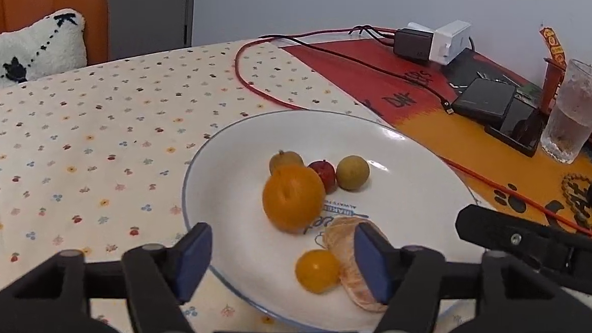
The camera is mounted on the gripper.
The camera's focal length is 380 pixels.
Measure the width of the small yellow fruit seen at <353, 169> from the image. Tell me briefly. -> 2.6 cm, roughly.
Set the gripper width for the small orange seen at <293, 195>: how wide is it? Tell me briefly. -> roughly 3.9 cm
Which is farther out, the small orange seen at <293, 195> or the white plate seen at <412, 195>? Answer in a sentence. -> It's the white plate.
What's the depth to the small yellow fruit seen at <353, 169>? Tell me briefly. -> Roughly 28.5 cm.
